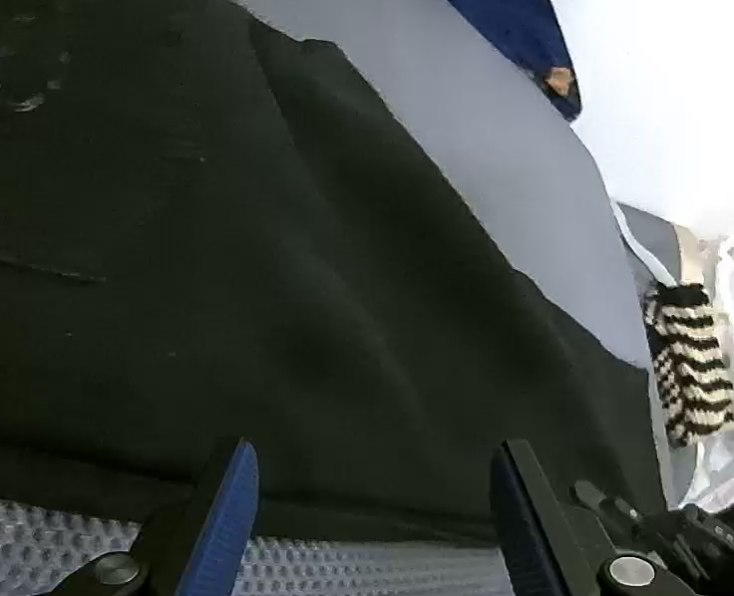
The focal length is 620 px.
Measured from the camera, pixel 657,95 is 81.7 centimetres away.
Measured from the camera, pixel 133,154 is 19.1 centimetres away.
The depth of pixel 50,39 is 16.7 centimetres.
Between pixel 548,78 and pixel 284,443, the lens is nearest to pixel 284,443.
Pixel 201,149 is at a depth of 21.7 centimetres.
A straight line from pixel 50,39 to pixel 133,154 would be 4.9 centimetres long.
